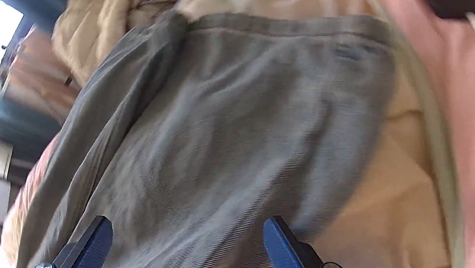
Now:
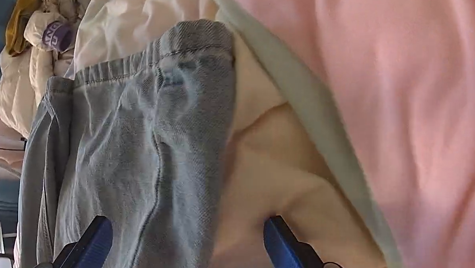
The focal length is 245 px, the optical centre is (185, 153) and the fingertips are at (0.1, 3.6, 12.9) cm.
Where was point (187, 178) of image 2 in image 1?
[347, 136]
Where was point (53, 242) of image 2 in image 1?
[100, 176]
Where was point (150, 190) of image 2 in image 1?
[283, 143]
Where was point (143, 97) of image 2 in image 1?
[310, 57]
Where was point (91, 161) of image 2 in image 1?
[214, 99]
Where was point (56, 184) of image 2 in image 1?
[133, 116]
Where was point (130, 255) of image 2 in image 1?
[240, 202]
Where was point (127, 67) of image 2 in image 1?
[281, 28]
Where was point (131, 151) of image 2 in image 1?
[272, 101]
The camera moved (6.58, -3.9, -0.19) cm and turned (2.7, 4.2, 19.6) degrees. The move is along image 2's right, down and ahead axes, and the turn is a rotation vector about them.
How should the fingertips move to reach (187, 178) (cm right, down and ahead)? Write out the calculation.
Match in image 1: (347, 136)
Lens distortion: too large to triangulate
Estimated depth ≈ 11.1 cm
Right of the camera = (x - centre x) * depth / focal length = (187 - 185) * 11.1 / 245 = 0.1 cm
Down from the camera = (y - centre y) * depth / focal length = (178 - 153) * 11.1 / 245 = 1.1 cm
From the fingertips = (right, down, depth) - fingertips = (0.1, 1.1, 11.1) - (0.1, 3.6, 12.9) = (0.0, -2.5, -1.8) cm
Would closing now pinch that exact spot? no
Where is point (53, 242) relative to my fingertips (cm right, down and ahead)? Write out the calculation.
Match in image 1: (100, 176)
Lens distortion: too large to triangulate
Estimated depth ≈ 27.0 cm
Right of the camera ≈ -17.3 cm
Down from the camera ≈ 11.5 cm
From the fingertips = (right, down, depth) - fingertips = (-17.3, 11.5, 27.0) - (0.1, 3.6, 12.9) = (-17.4, 7.9, 14.1) cm
Would closing now pinch that exact spot? no
